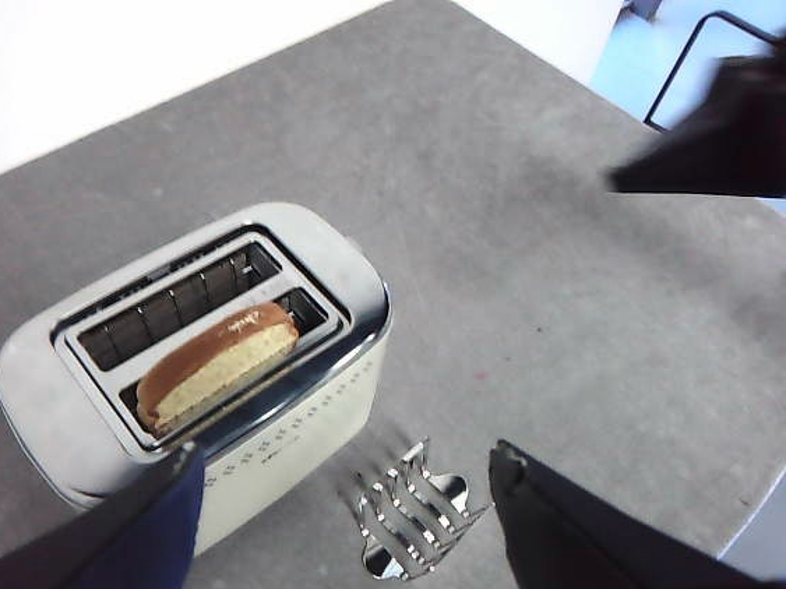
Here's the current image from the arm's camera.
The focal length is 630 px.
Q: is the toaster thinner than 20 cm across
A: no
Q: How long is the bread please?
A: 10.4 cm
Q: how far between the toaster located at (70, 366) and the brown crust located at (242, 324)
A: 12.1 cm
